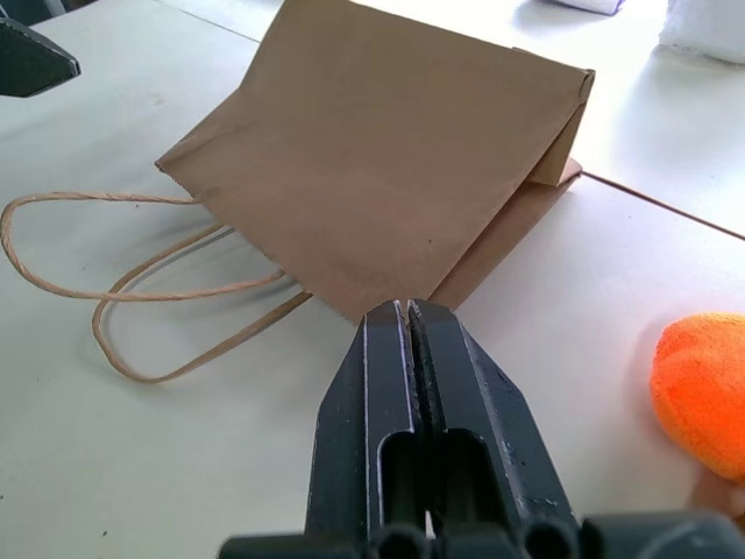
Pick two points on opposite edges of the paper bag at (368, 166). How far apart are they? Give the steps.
Actual size ≈ 14.1 cm
Opposite edges: (286, 270), (470, 38)
Size in pixels = √((470 − 286)² + (270 − 38)²) = 296 px
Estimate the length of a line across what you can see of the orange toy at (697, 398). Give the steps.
Actual size ≈ 5.1 cm
Opposite edges: (697, 316), (697, 455)
Size in pixels = 455 − 316 = 139 px
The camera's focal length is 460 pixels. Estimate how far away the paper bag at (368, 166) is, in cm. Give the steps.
Depth = focal length × actual size / size in pixels = 460 × 14.1 / 296 = 21.9 cm
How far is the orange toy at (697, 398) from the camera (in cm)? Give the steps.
Depth = focal length × actual size / size in pixels = 460 × 5.1 / 139 = 16.9 cm
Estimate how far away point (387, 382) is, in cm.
6.9
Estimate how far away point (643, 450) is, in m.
0.174
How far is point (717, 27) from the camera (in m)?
0.312
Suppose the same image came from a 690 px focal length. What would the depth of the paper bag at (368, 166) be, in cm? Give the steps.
Depth = focal length × actual size / size in pixels = 690 × 14.1 / 296 = 32.9 cm
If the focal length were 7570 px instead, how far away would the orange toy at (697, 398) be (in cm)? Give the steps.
Depth = focal length × actual size / size in pixels = 7570 × 5.1 / 139 = 277.7 cm
